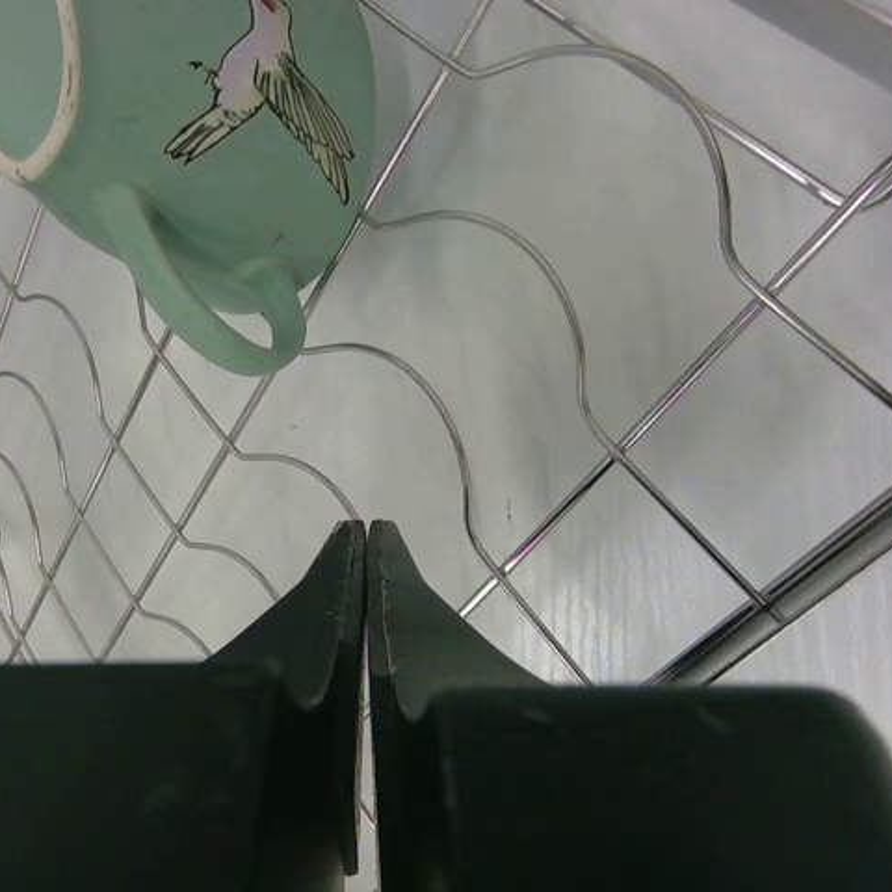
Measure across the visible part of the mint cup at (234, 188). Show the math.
True size ≈ 7.1 cm
Edges: (23, 188), (365, 188)
Size in pixels = 365 − 23 = 342 px
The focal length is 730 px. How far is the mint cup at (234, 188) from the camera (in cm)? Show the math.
Distance = focal length × true size / size in pixels = 730 × 7.1 / 342 = 15.2 cm
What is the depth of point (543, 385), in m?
0.20
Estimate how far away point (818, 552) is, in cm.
16.1
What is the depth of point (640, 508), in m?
0.18
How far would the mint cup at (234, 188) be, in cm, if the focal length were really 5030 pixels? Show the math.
Distance = focal length × true size / size in pixels = 5030 × 7.1 / 342 = 104.4 cm
